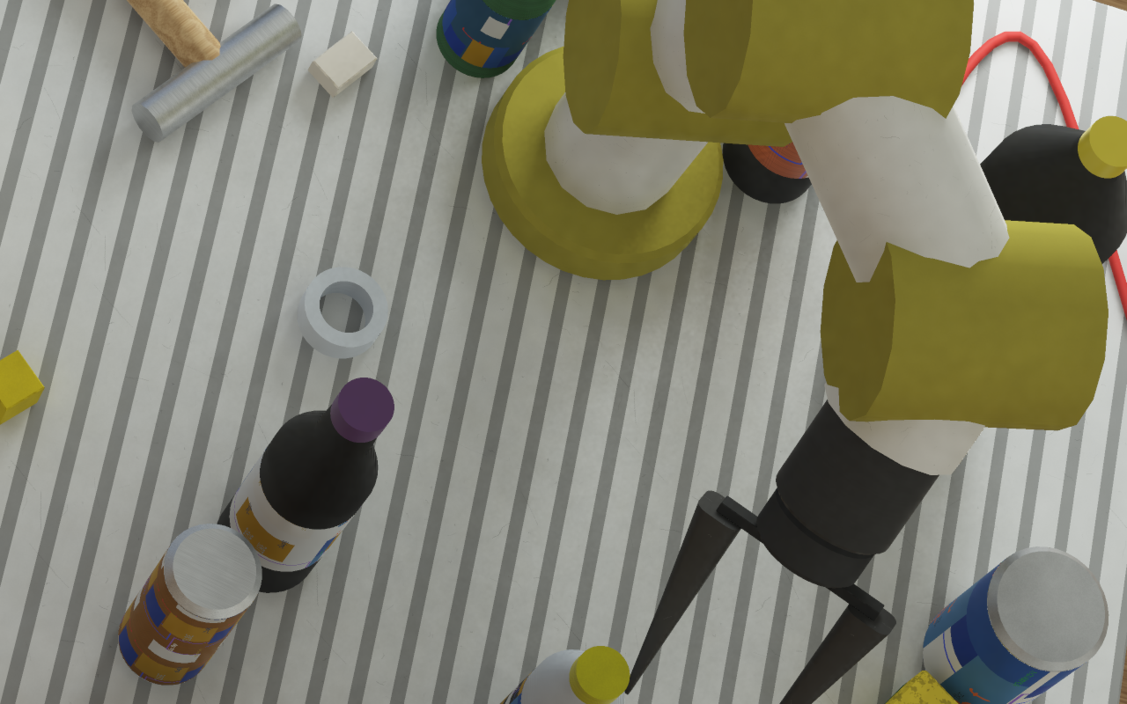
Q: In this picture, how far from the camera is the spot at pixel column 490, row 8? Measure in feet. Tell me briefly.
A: About 8.1 feet from the camera.
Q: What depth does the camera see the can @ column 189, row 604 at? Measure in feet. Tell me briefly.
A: About 7.3 feet.
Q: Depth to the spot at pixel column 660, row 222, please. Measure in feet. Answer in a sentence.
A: I'd say 8.2 feet.
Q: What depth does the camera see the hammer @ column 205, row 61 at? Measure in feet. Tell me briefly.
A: 8.1 feet.
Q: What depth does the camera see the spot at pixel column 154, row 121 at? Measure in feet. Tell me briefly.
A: Estimated at 8.0 feet.
